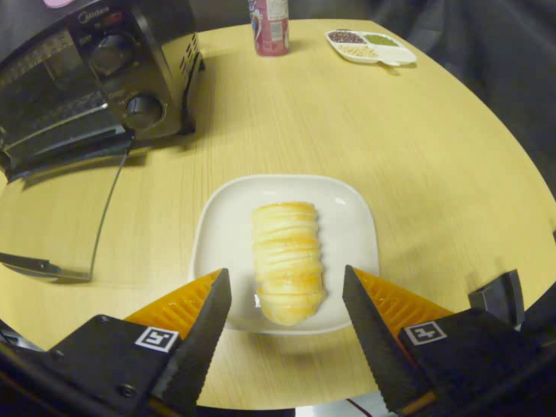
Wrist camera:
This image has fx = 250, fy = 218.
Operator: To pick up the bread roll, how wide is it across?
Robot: 5 centimetres or so.
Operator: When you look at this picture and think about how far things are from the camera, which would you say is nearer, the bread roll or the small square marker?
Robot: Looks like the small square marker.
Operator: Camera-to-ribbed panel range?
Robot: The camera is 9 centimetres from the ribbed panel.
